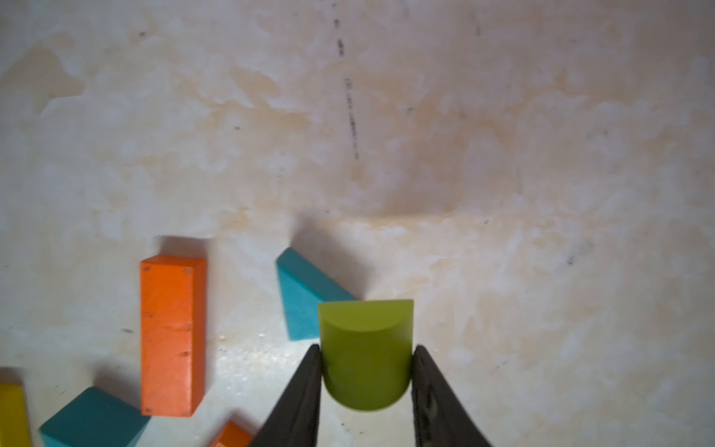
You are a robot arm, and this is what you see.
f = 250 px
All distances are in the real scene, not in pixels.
point <69, 247> distance from point <284, 431> ... 17.9 cm
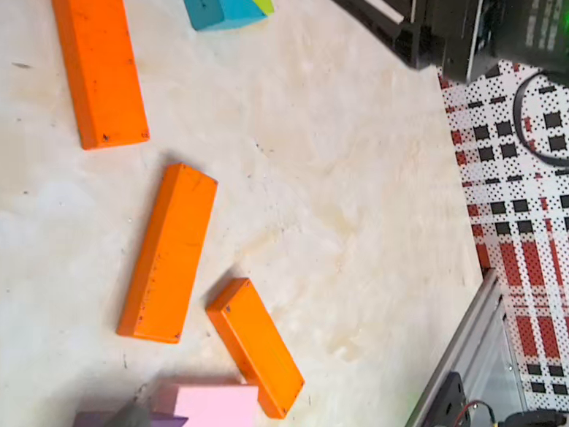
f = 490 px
point <358, 1> distance from point <188, 259> ... 16.1 cm
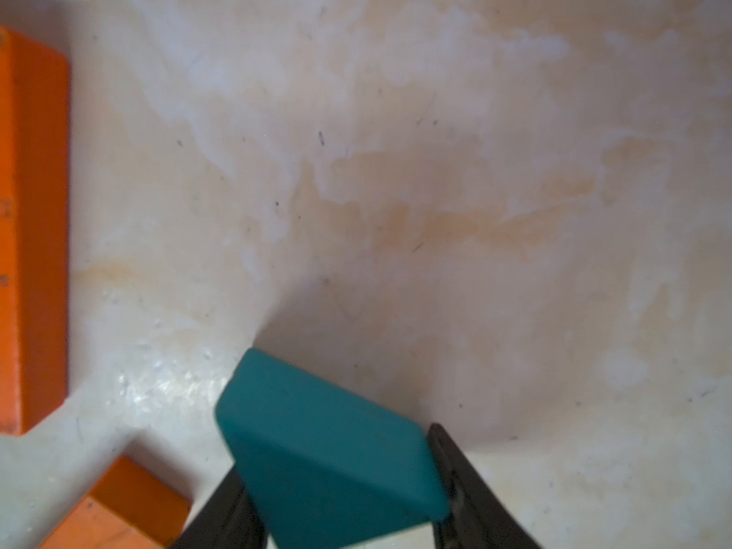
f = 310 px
point <679, 431> distance from point <380, 295> ... 11.6 cm
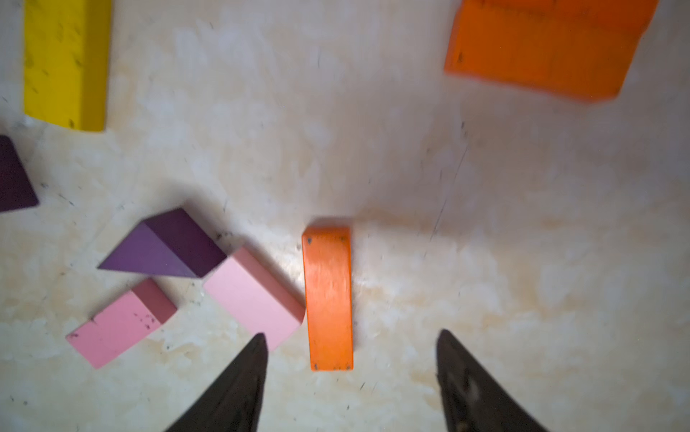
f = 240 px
the purple triangle near <164, 247> distance from the pink block near <254, 299> ... 5.7 cm
